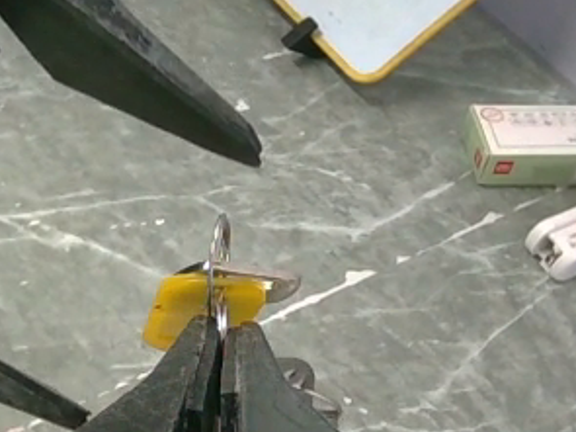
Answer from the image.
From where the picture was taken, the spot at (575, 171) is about 57 centimeters away.
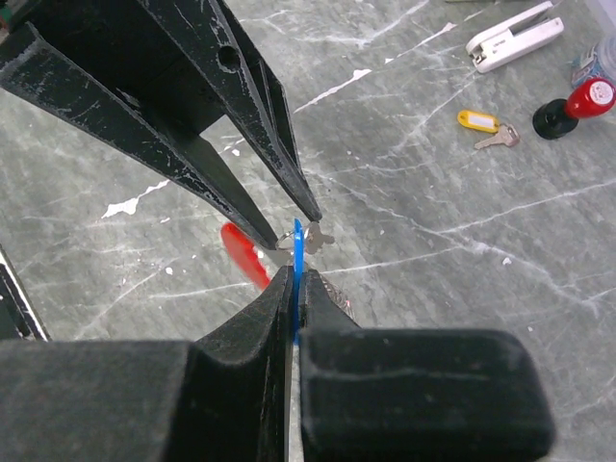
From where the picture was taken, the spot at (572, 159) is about 43 centimeters away.
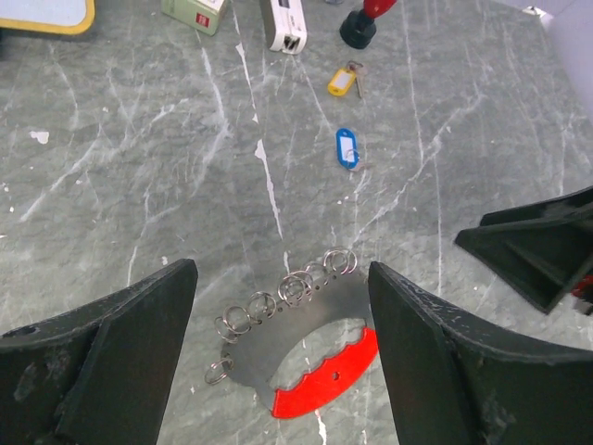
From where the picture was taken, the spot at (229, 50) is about 37 centimeters away.
